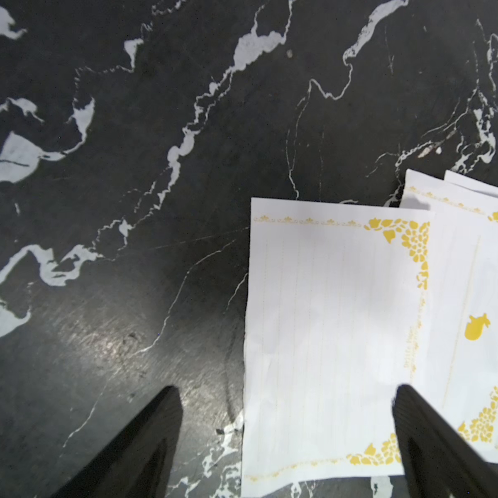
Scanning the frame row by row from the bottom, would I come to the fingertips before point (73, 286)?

Yes.

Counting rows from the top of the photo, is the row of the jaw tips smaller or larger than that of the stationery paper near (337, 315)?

Larger.

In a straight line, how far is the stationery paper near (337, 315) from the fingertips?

6.2 cm.

